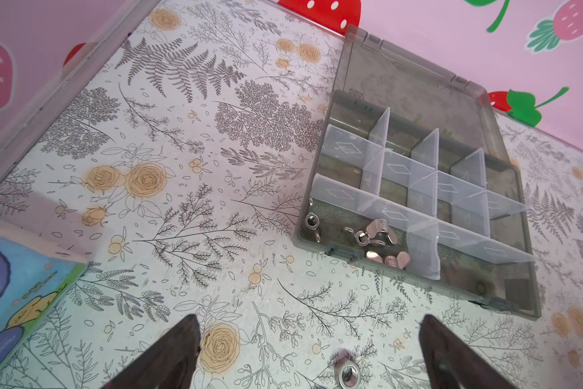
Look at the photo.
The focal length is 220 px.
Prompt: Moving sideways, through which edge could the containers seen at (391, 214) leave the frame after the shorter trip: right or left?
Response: Right

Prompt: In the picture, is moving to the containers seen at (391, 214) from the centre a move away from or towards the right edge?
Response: Towards

